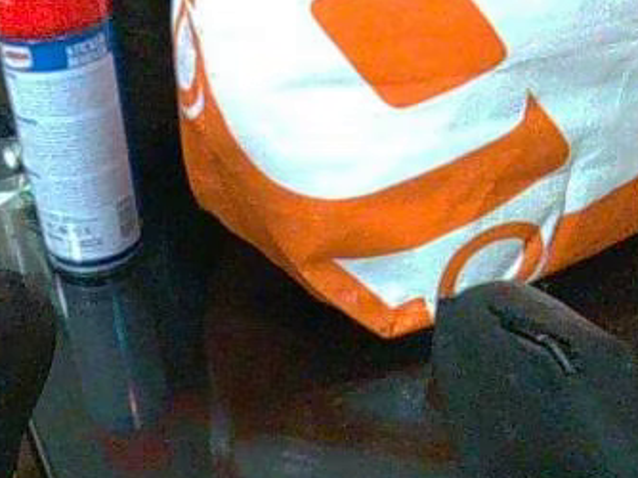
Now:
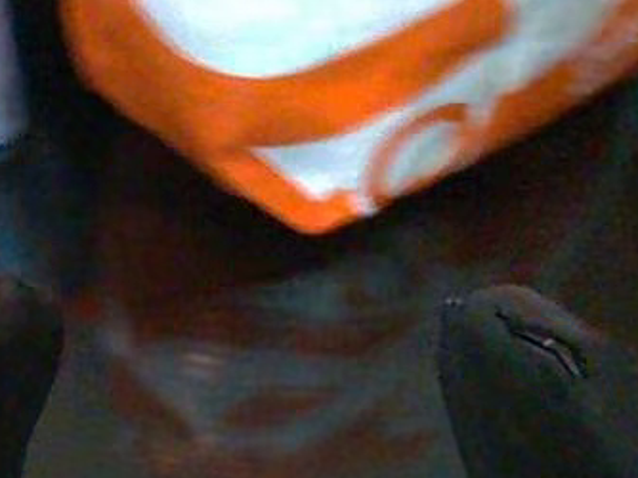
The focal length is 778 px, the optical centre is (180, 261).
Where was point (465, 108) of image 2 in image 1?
[526, 226]
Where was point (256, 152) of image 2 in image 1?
[335, 263]
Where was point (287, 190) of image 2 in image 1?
[365, 297]
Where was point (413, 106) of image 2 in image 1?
[475, 224]
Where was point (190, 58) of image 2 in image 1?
[276, 182]
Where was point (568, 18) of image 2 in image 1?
[624, 147]
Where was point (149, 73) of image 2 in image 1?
[244, 195]
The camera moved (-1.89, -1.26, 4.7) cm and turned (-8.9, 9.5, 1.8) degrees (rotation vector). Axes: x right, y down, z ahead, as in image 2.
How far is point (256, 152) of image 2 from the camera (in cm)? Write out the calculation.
Match in image 1: (335, 263)
Lens distortion: small
Corrected for the turn = (335, 263) rotated by (8.9, -9.5, -1.8) degrees = (203, 139)
Disparity in x = 203 - 256 = -53 px
Pixels from centre = 203 - 180 = 23 px
Depth = (focal length * move right - pixels from centre * move ahead) / disparity = (778 * (-1.89) - 23 * 4.7) / (-53) = (-1470.42 - 108.1) / (-53) = -1578.52 / (-53) = 29.8 cm
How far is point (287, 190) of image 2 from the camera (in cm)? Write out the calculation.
Match in image 1: (365, 297)
Lens distortion: small
Corrected for the turn = (365, 297) rotated by (8.9, -9.5, -1.8) degrees = (232, 172)
Disparity in x = 232 - 287 = -55 px
Pixels from centre = 232 - 180 = 52 px
Depth = (focal length * move right - pixels from centre * move ahead) / disparity = (778 * (-1.89) - 52 * 4.7) / (-55) = (-1470.42 - 244.4) / (-55) = -1714.82 / (-55) = 31.2 cm
